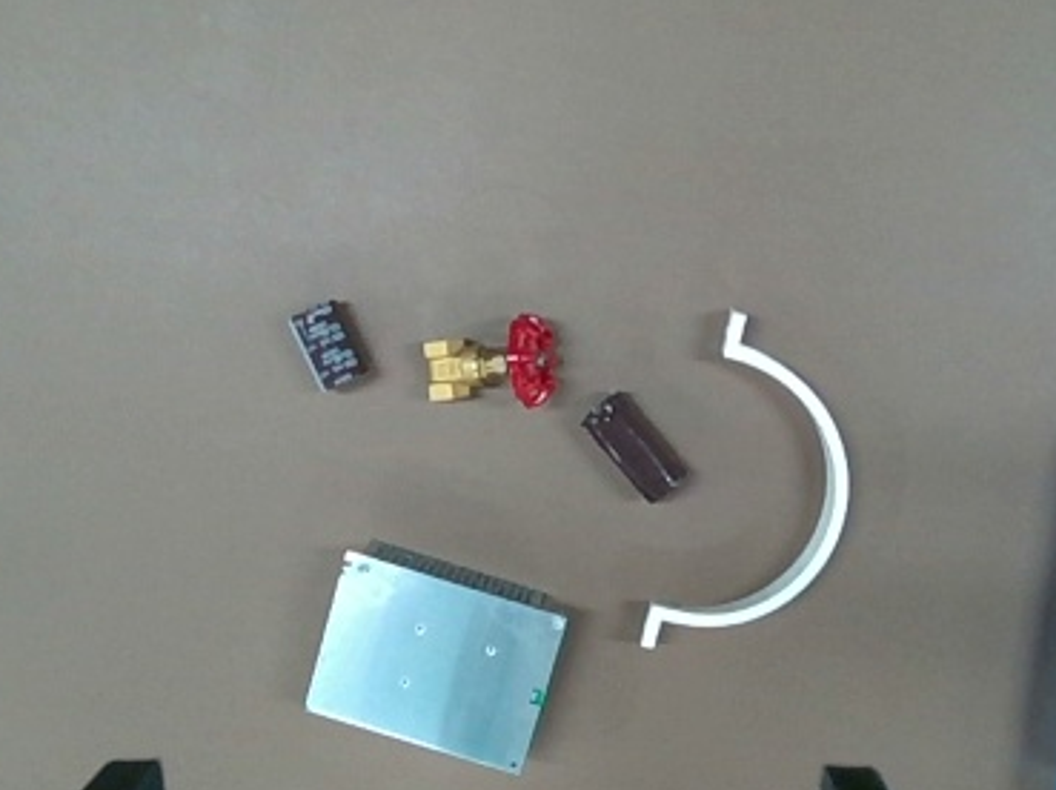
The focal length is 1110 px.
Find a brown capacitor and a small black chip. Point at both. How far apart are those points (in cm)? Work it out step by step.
Brown capacitor: pixel (633, 445), depth ≈ 62.2 cm
Small black chip: pixel (327, 344), depth ≈ 63.0 cm
Difference in the image plane ≈ 18.2 cm
Depth difference = 63.0 - 62.2 = 0.8 cm
Total distance = sqrt(difference in the image plane^2 + depth difference^2) = sqrt(18.2^2 + 0.8^2) = 18.2 cm
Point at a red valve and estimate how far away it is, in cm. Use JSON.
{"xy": [496, 367], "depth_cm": 62.6}
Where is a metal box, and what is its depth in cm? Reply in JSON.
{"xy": [445, 656], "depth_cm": 62.8}
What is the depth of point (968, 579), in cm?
64.5
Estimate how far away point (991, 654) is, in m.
0.649
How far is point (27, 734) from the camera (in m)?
0.686
